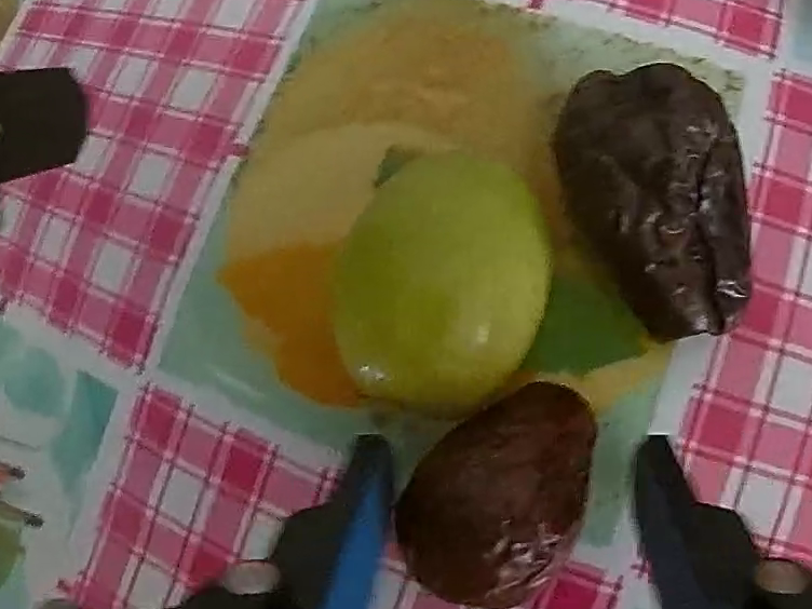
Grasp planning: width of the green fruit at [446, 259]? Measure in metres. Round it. 0.04 m
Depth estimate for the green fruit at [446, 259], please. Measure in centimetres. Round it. 11 cm
